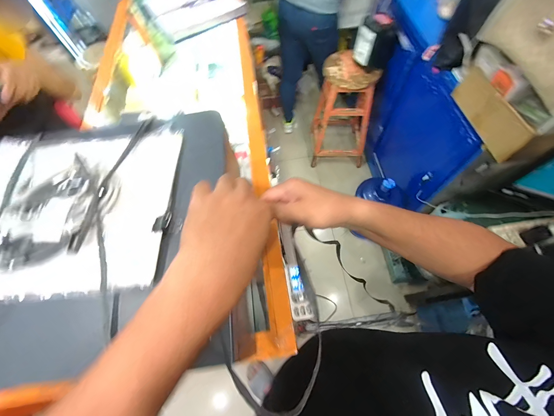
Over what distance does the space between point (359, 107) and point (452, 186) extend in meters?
0.747

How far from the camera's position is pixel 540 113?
0.624 m

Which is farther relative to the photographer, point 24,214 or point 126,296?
point 24,214

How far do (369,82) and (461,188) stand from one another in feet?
2.370

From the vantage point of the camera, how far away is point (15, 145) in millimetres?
382

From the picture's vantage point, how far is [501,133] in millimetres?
698

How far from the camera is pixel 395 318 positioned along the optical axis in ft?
4.594

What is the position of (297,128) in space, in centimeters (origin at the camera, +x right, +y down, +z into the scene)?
(17.9, -69.8, 210.7)

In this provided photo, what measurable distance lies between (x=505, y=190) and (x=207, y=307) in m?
0.812

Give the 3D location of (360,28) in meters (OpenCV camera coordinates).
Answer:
(0.417, -0.893, 1.197)

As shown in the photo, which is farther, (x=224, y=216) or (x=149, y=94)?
(x=149, y=94)

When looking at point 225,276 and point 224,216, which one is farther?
point 224,216

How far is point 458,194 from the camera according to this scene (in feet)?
3.532

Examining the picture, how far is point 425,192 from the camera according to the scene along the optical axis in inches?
44.60

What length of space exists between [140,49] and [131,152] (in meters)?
0.971

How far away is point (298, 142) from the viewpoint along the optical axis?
85.63 inches

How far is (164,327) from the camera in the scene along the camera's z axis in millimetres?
157

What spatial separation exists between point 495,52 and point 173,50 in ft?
3.959

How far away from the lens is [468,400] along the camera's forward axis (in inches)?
7.85

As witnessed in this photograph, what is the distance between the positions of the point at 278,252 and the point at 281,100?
6.273 ft

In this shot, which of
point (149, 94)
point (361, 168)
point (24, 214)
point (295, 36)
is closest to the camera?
point (24, 214)

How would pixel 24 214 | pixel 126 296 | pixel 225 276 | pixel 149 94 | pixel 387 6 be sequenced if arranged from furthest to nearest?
pixel 387 6
pixel 149 94
pixel 24 214
pixel 126 296
pixel 225 276

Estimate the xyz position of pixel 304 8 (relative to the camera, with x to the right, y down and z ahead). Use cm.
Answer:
(15.6, -114.6, 138.1)
